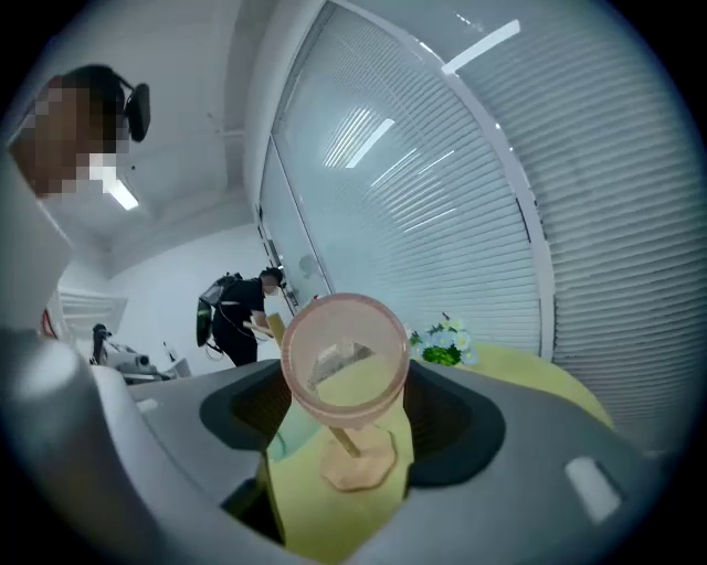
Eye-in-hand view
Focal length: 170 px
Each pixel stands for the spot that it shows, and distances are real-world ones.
Pixel (243, 183) and pixel (310, 251) sit about 2836 mm from each other.
The range offset of pixel (239, 147) beyond pixel (370, 190) is 1353 mm.
Seen from the camera, pixel (243, 183) lies further off than pixel (458, 199) by about 2295 mm.
The photo places pixel (370, 433) at a depth of 301 mm.
A string stretched from pixel (370, 190) to pixel (239, 147) would measure 2914 mm.
Measured point to point, pixel (370, 433) and pixel (371, 168) are 819 mm apart.
As far as I can tell, pixel (371, 168) is 562 mm from the camera.
